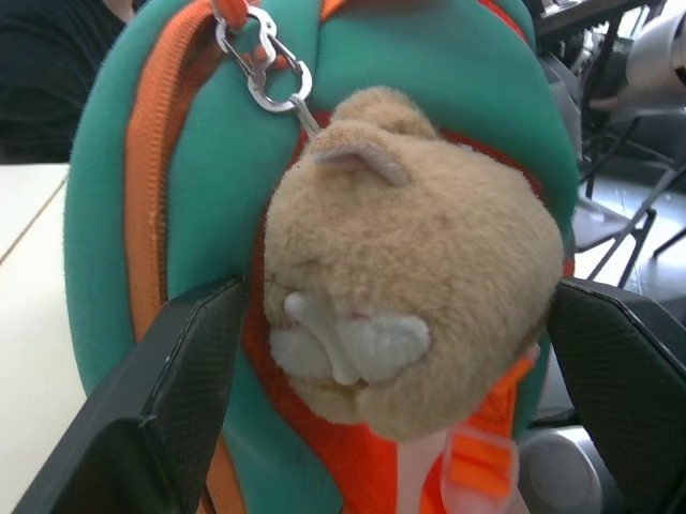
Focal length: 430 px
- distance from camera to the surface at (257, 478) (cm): 11.3
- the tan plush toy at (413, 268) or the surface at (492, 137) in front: tan plush toy at (413, 268)
